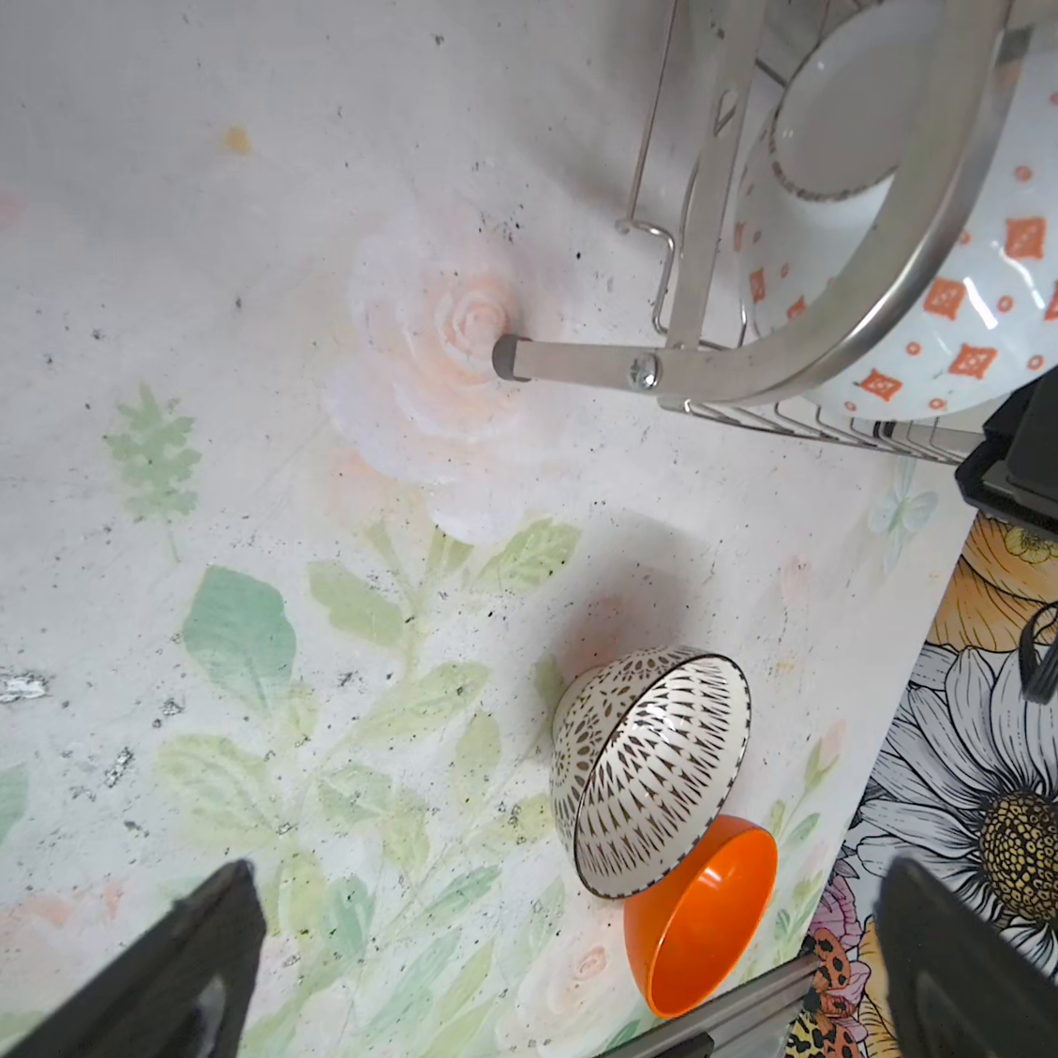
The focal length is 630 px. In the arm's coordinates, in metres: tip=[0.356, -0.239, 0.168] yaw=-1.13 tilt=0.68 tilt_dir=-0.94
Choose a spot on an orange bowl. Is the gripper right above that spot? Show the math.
Orange bowl: at (722, 900)
Spot straight below the gripper: (269, 573)
Error right in the image ≈ 0.222 m
Error up in the image ≈ -0.253 m
Image right, in the arm's axes = (cos(yaw), sin(yaw)) = (cos(-1.13), sin(-1.13)) = (0.427, -0.904)
Image up, in the arm's axes = (-sin(yaw), cos(yaw)) = (0.904, 0.427)
Move = error right × image right + error up × image up = 0.222 × (0.427, -0.904) + (-0.253) × (0.904, 0.427) = (-0.134, -0.309) m
New position = tip + move = (0.356, -0.239) + (-0.134, -0.309) = (0.222, -0.548) m
Length of the move = √((-0.134)² + (-0.309)²) = 0.337 m
Lined up (within 0.02 m)? 0.337 ≥ 0.02, so no
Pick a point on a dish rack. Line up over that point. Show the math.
Dish rack: at (736, 384)
Spot straight below the gripper: (269, 573)
Error right in the image ≈ 0.083 m
Error up in the image ≈ 0.061 m
Image right, in the arm's axes = (cos(yaw), sin(yaw)) = (cos(-1.13), sin(-1.13)) = (0.427, -0.904)
Image up, in the arm's axes = (-sin(yaw), cos(yaw)) = (0.904, 0.427)
Move = error right × image right + error up × image up = 0.083 × (0.427, -0.904) + 0.061 × (0.904, 0.427) = (0.091, -0.049) m
New position = tip + move = (0.356, -0.239) + (0.091, -0.049) = (0.447, -0.288) m
Length of the move = √(0.091² + (-0.049)²) = 0.103 m
Already lined up (within 0.02 m)? 0.103 ≥ 0.02, so no
